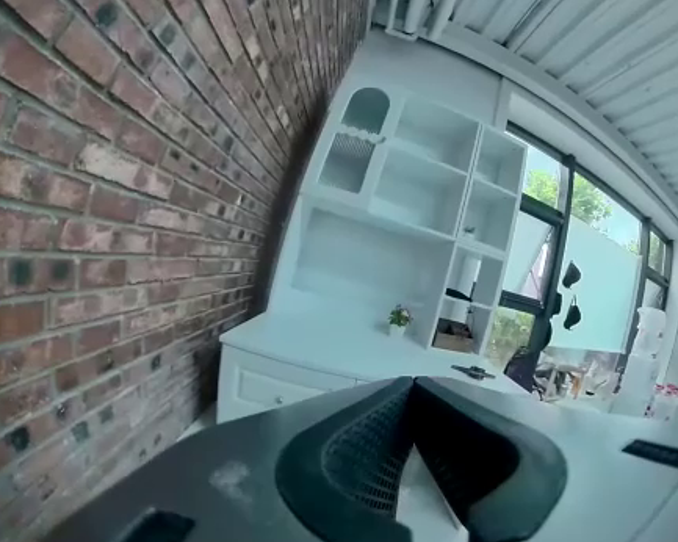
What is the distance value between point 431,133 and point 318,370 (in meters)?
1.247

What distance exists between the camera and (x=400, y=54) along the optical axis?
3.976 feet

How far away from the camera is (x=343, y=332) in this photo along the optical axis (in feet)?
3.164

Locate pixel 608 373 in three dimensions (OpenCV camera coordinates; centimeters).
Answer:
(242.5, 104.5, 120.5)

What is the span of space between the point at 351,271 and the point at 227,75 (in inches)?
39.27

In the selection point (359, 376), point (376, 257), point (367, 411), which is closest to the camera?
point (367, 411)

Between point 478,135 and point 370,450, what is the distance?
1.248 metres

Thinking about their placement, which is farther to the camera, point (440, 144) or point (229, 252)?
point (440, 144)

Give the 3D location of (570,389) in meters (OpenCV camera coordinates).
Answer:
(1.863, 1.062, 1.260)

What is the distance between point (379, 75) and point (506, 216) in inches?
46.26

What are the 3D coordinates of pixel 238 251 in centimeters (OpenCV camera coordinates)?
(-37.2, -7.0, 89.0)

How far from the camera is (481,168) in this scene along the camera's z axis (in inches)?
44.05

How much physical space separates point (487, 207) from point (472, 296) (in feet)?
1.739

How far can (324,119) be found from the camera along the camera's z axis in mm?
1222

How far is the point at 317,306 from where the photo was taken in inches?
47.31

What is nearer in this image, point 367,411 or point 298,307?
point 367,411

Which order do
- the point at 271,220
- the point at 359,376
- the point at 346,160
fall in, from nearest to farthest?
the point at 359,376, the point at 346,160, the point at 271,220

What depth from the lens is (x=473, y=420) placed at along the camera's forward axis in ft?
0.205

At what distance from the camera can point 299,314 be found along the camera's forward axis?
1.081 m

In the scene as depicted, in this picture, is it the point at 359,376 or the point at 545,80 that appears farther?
the point at 545,80

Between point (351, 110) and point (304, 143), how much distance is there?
299 millimetres

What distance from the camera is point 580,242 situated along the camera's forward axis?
1.474m

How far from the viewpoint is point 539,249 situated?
1.553 metres
